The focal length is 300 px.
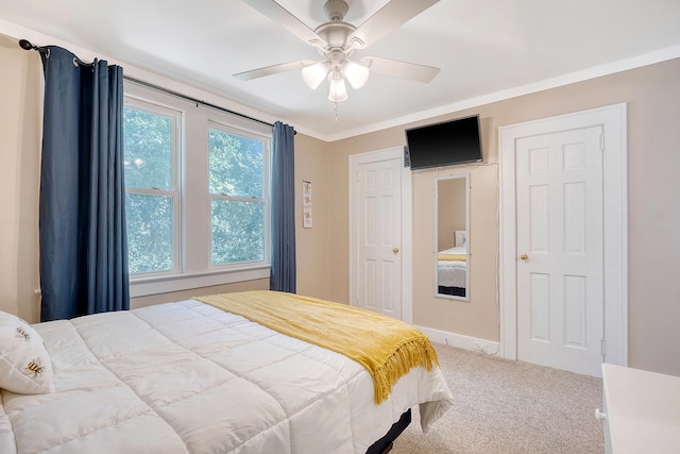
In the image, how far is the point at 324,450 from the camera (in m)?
1.05

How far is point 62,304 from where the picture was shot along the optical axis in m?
1.97

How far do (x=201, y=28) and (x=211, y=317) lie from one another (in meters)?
1.84

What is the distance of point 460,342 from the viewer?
313 centimetres

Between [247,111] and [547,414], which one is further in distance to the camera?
[247,111]

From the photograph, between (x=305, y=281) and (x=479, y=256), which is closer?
(x=479, y=256)

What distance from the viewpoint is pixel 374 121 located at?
369 centimetres

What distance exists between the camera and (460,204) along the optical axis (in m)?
3.16

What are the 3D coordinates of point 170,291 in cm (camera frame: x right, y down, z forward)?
(-148, 56, 264)

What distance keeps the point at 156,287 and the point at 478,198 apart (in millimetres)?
3077

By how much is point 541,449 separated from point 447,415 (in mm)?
519

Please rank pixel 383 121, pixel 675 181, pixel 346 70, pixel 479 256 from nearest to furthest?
pixel 346 70 → pixel 675 181 → pixel 479 256 → pixel 383 121

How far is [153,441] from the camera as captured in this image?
77 centimetres

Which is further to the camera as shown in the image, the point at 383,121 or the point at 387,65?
the point at 383,121

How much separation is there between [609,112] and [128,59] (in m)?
3.78

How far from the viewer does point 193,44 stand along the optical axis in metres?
2.13

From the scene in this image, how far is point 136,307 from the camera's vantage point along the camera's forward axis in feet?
8.04

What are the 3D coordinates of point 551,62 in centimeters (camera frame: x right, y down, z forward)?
(165, -129, 237)

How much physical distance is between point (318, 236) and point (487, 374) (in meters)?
2.44

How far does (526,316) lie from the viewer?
281cm

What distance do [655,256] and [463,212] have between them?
4.70 feet

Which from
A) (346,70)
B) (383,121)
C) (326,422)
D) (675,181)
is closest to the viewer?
(326,422)

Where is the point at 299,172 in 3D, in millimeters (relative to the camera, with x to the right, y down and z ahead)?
(-515, -682, 3822)
